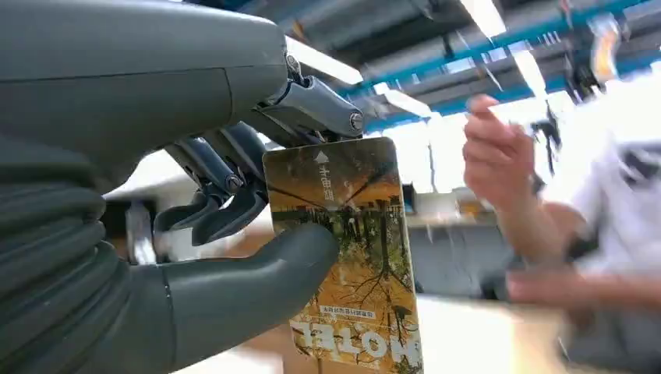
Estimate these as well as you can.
Prompt: Which object has the greater depth, the surface at (114,236) or the surface at (415,209)? Use a full sentence.
Response: In terms of distance to the camera, between the surface at (114,236) and the surface at (415,209) the larger belongs to the surface at (415,209).

Prompt: The surface at (600,45) is it farther from camera than the surface at (118,241)? Yes or no?
Response: yes

Prompt: How far are the surface at (600,45) and the surface at (114,236) from each other in cm? Round it. Use a full sentence.
Response: The distance of the surface at (600,45) from the surface at (114,236) is about 220 cm.

